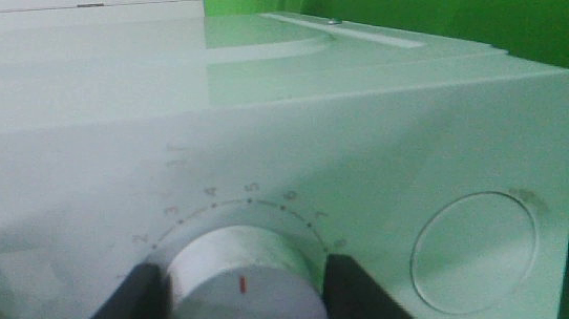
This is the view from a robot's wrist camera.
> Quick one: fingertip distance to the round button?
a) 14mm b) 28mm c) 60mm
c
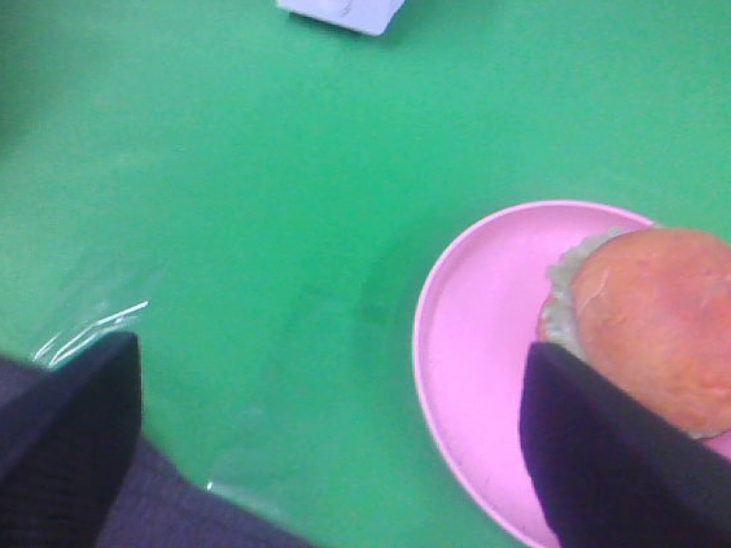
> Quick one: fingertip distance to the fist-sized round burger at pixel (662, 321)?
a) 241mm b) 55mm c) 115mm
a
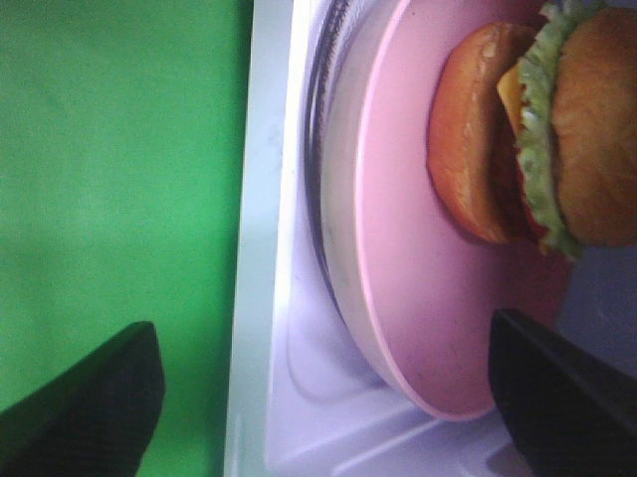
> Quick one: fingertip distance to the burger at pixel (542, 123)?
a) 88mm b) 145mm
b
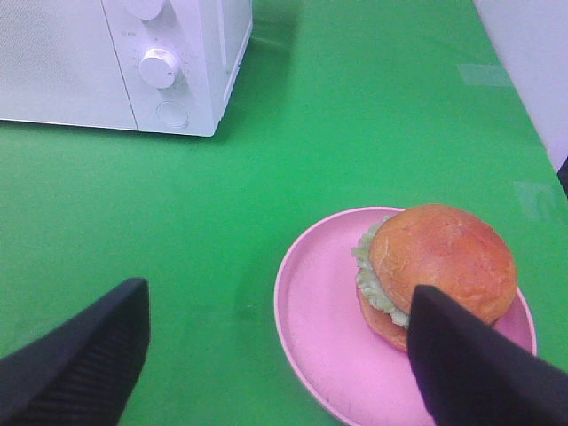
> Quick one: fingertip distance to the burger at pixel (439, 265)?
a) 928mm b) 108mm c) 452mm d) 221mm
d
